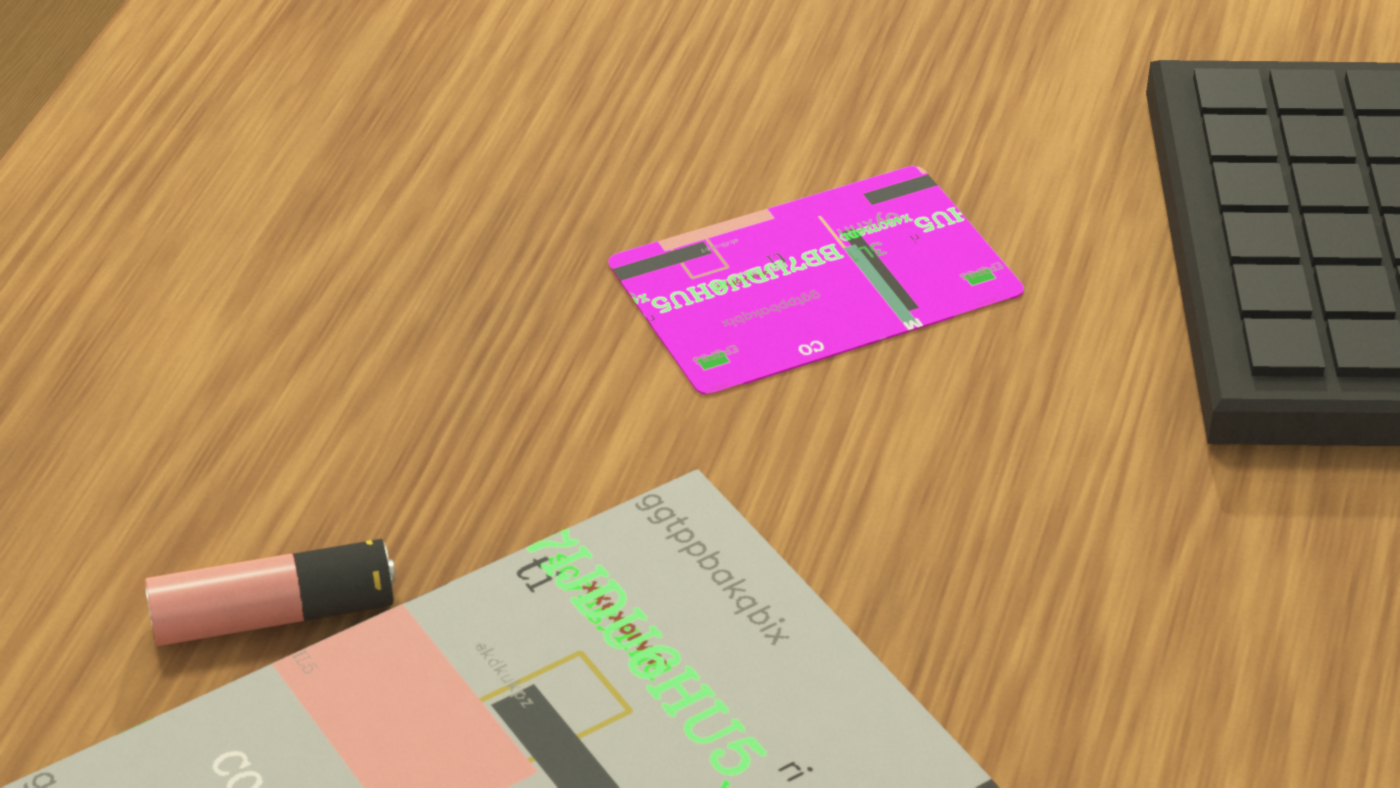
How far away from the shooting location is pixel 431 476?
2.131 ft

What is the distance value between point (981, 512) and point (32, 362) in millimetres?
220

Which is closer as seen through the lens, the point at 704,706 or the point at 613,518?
the point at 704,706

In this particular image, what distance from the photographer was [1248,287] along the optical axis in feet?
2.208

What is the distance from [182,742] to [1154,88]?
1.031ft

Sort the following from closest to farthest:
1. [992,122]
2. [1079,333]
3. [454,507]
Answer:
[454,507] → [1079,333] → [992,122]

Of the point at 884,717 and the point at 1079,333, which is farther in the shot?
the point at 1079,333

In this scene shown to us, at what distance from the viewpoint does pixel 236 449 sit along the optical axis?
2.150 feet

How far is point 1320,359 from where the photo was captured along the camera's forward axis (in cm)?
65.5

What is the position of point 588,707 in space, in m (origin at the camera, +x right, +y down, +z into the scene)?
(-0.021, 0.060, 0.562)

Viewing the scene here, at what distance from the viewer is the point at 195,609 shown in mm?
604

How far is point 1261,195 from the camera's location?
698 millimetres

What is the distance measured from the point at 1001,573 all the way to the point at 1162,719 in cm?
5.1

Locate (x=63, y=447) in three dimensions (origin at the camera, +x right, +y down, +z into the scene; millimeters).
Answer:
(-142, 12, 655)

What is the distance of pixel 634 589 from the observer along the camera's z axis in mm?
585

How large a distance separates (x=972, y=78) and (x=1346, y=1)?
0.109 m

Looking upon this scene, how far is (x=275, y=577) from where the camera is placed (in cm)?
60.8
